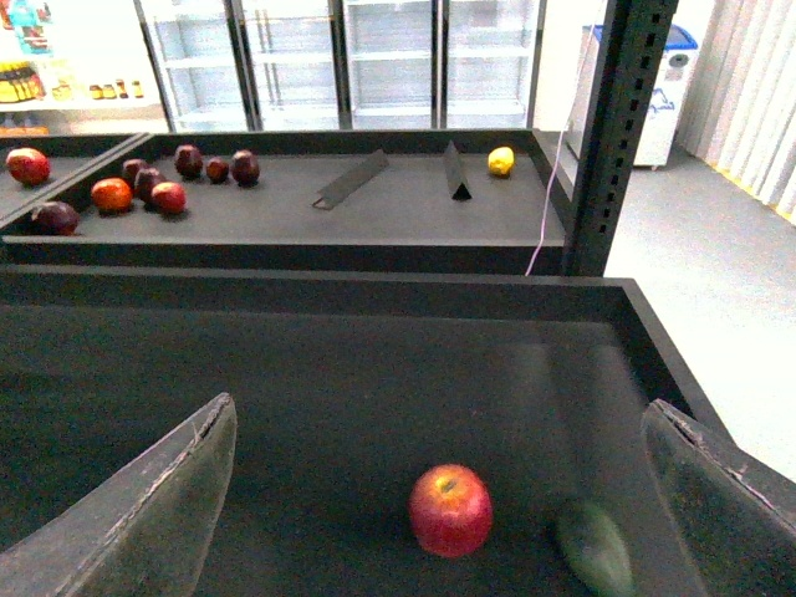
Operator: Which way is the red apple at pixel (449, 503) from the hand, and how far along each of the hand's axes? A rough figure will do.
Robot: 4 centimetres right, then 32 centimetres down, then 23 centimetres forward
